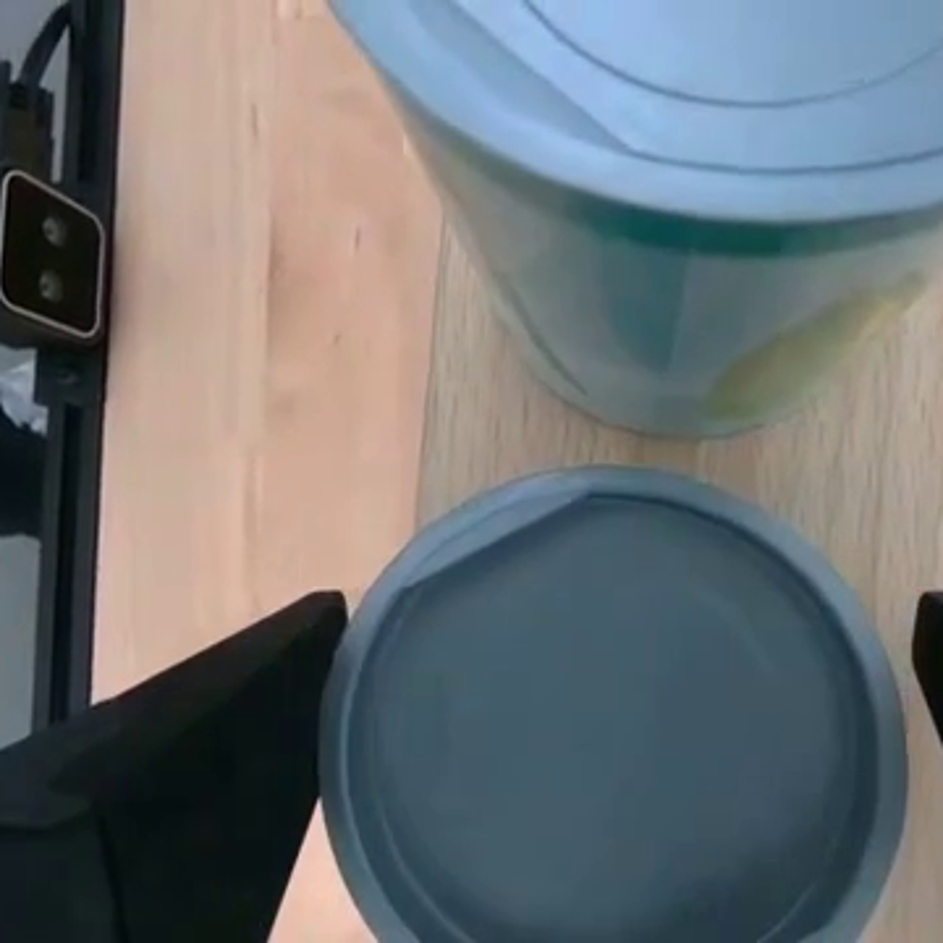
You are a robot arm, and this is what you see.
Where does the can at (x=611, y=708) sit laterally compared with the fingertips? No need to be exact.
Left 5 millimetres.
